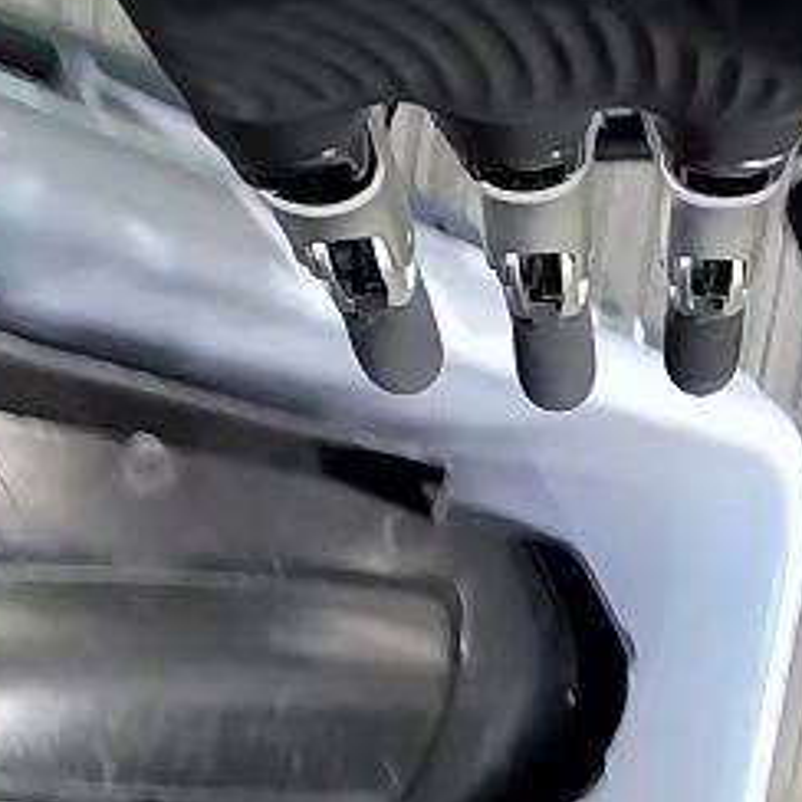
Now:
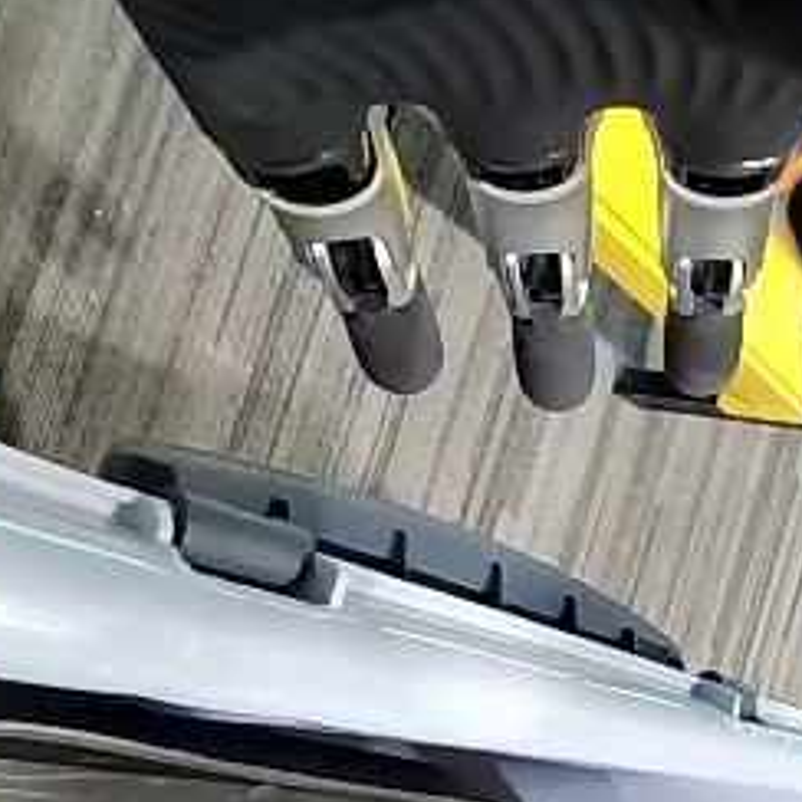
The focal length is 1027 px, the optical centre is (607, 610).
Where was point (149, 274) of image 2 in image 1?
hidden
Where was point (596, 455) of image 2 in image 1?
hidden
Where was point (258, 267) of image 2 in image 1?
hidden
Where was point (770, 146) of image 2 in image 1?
on the gripper
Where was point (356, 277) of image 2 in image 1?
on the gripper
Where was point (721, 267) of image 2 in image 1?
on the gripper
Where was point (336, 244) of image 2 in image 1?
on the gripper
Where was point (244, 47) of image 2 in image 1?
on the gripper
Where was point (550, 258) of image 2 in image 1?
on the gripper
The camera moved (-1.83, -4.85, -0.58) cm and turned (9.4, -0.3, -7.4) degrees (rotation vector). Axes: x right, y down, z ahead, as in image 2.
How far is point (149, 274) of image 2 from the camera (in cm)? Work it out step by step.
In image 1: hidden, so can't triangulate
Depth ≈ 62.4 cm
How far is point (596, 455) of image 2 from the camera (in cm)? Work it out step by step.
In image 1: hidden, so can't triangulate
Depth ≈ 90.3 cm
